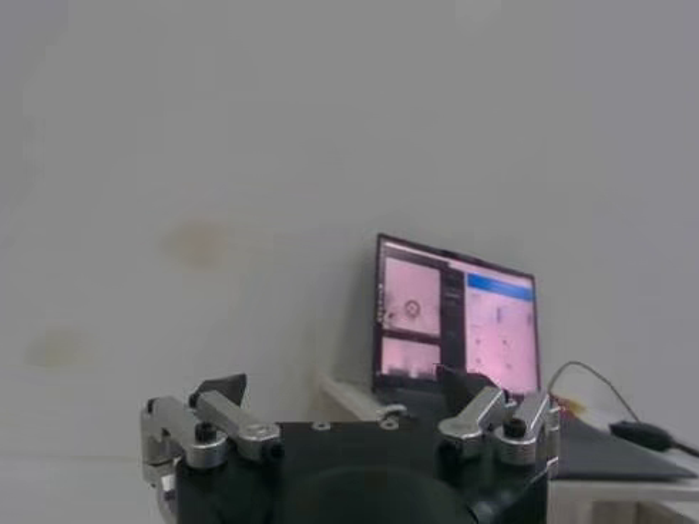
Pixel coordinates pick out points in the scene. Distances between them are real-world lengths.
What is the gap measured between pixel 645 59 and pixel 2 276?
1344 millimetres

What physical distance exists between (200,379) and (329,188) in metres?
0.372

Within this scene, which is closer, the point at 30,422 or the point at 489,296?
the point at 30,422

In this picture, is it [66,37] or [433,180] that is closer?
[66,37]

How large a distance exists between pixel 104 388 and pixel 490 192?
75.8cm

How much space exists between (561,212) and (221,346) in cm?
74.8

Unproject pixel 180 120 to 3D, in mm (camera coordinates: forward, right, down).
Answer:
(691, -254, -212)

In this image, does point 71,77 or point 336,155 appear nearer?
point 71,77

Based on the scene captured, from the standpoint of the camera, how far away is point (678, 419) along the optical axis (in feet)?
3.838

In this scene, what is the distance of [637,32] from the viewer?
1.102m

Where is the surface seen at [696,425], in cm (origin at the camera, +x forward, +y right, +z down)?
(120.2, 86.4, 40.7)

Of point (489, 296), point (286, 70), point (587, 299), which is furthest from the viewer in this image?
point (587, 299)

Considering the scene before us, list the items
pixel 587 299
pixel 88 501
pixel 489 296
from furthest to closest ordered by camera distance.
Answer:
1. pixel 587 299
2. pixel 489 296
3. pixel 88 501

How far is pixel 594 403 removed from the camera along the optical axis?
1.028 m

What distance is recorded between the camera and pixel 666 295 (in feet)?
3.785

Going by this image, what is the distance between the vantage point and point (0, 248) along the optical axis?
59.6cm

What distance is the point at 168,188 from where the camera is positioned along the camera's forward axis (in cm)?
68.3

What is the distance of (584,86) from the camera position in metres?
1.038

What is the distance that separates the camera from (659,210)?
3.741 feet

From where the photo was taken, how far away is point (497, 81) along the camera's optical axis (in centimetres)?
94.2

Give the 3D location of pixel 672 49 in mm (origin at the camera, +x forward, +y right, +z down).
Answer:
(1155, 763, -503)

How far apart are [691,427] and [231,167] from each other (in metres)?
1.259

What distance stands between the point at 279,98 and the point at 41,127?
34.7 cm
